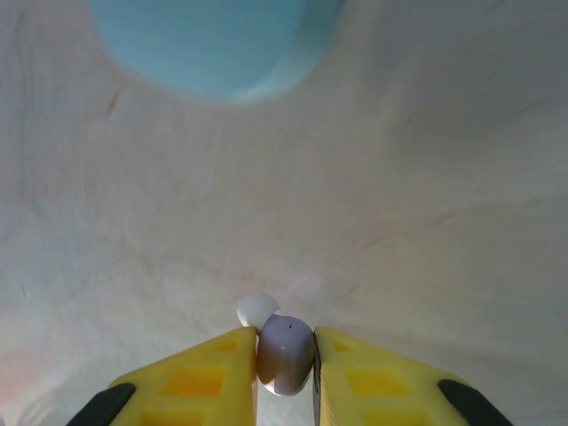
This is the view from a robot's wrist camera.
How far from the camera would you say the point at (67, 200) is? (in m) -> 0.159 m
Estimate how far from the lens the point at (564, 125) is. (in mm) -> 67 mm
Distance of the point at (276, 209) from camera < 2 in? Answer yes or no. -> no
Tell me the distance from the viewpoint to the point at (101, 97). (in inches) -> 5.0 in
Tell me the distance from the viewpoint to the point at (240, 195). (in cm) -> 11.0 cm
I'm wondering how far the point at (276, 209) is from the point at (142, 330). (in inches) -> 4.0 in
